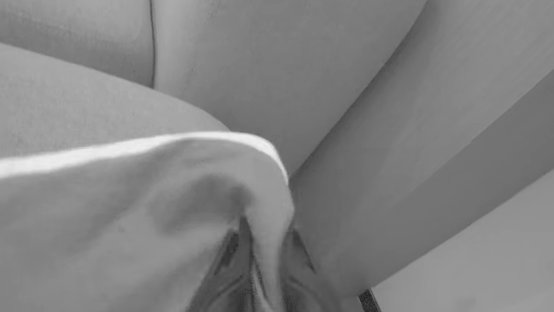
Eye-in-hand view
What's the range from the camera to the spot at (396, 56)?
About 54.2 centimetres.
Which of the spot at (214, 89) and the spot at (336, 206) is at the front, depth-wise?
The spot at (214, 89).
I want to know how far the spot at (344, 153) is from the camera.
About 59.7 centimetres.
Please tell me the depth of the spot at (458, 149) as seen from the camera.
About 43.0 centimetres.
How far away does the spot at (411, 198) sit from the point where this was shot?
About 48.9 centimetres.
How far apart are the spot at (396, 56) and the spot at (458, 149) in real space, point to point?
About 19.0 centimetres.
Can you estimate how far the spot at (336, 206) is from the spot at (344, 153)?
About 9.7 centimetres.
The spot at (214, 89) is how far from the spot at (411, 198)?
About 33.1 centimetres.
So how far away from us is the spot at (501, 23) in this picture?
About 42.5 centimetres.
